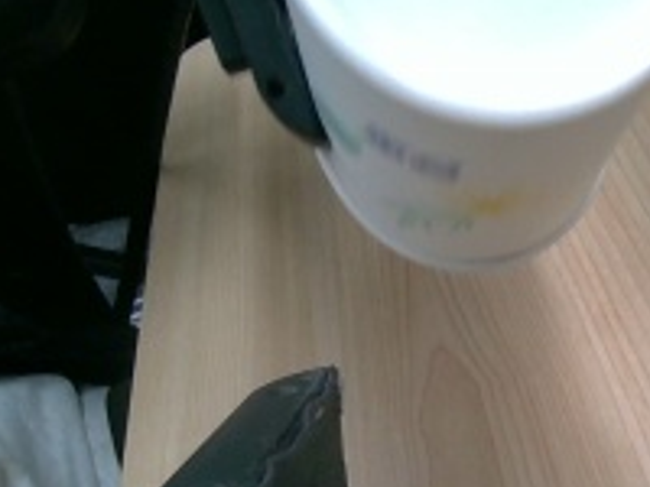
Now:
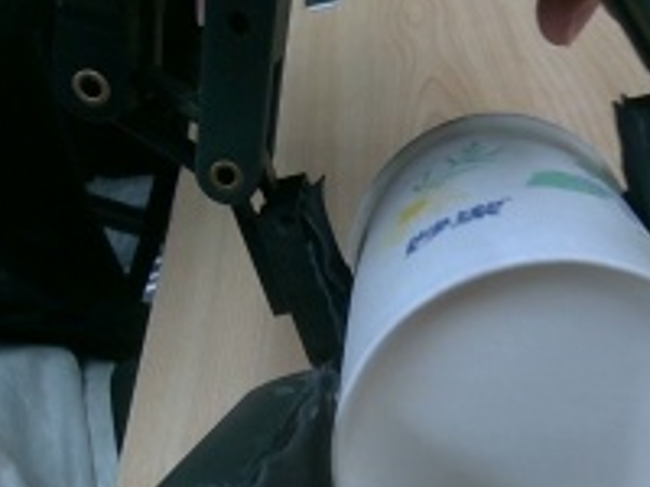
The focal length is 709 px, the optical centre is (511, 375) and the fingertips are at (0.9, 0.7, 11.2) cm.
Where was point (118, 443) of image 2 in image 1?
[118, 454]
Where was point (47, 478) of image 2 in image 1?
out of view
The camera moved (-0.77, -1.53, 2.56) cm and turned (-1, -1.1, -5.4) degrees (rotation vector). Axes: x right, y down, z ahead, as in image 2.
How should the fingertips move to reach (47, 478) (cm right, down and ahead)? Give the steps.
Match in image 1: out of view, so can't triangulate
Depth ~ 26.4 cm
Right of the camera ~ -17.5 cm
Down from the camera ~ 3.9 cm
From the fingertips = (right, down, depth) - fingertips = (-17.5, 3.9, 26.4) - (0.9, 0.7, 11.2) = (-18.4, 3.2, 15.2) cm
Between the fingers? no
